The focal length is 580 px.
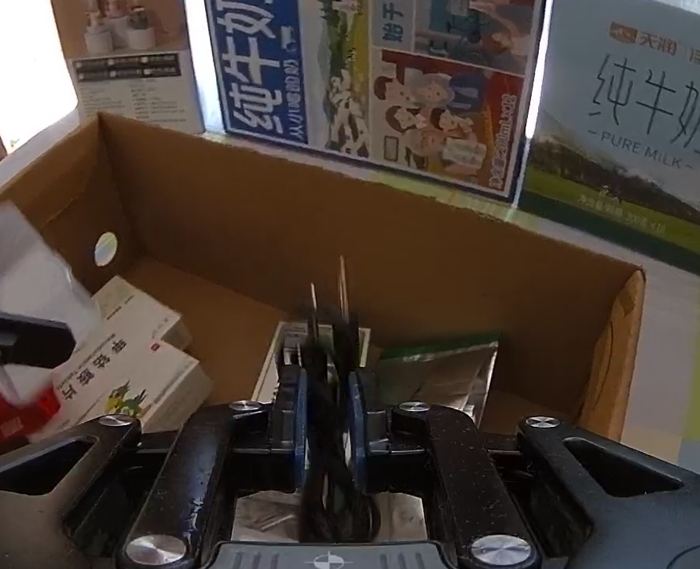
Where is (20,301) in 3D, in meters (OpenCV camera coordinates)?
(-0.132, 0.009, 0.205)

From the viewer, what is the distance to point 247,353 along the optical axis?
0.36 meters

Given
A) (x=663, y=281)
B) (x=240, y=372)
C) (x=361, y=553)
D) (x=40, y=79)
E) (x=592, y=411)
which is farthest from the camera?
(x=40, y=79)

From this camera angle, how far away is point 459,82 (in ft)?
1.33

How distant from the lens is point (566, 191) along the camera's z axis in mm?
426

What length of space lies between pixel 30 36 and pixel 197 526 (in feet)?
4.04

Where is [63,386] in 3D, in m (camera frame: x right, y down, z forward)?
(-0.169, 0.064, 0.310)

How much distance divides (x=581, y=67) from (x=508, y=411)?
0.764 feet

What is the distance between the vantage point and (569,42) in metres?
0.35

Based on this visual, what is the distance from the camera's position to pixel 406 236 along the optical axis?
0.29m

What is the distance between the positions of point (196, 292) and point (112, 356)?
0.09 m

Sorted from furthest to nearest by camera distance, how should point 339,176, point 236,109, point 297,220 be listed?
1. point 236,109
2. point 297,220
3. point 339,176

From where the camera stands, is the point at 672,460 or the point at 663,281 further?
the point at 663,281

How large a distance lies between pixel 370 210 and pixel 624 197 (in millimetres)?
227

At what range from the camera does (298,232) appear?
328 millimetres

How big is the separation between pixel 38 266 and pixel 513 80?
33.2 centimetres

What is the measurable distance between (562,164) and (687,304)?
0.15 m

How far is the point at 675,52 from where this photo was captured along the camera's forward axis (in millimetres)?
310

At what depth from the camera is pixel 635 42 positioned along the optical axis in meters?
0.32

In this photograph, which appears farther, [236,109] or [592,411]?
[236,109]

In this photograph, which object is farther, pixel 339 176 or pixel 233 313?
pixel 233 313

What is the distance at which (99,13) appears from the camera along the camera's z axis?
43.3cm

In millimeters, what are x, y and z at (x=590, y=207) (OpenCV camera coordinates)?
(189, -57, 423)
